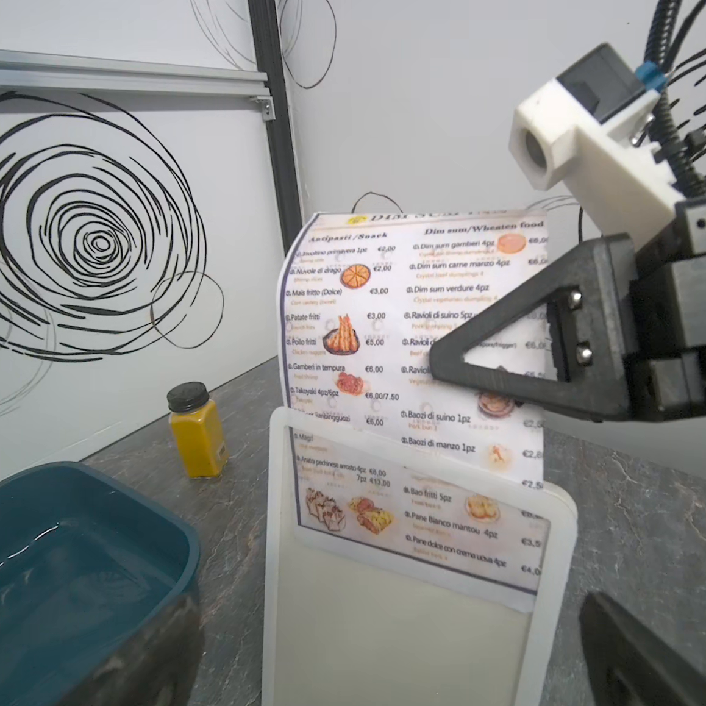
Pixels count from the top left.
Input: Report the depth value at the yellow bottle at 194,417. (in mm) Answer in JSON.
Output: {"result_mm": 463}
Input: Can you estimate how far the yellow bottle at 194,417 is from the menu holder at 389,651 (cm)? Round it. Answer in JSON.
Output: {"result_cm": 34}
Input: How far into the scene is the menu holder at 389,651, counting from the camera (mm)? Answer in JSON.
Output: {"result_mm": 220}
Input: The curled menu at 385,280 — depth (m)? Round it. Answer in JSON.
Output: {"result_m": 0.20}
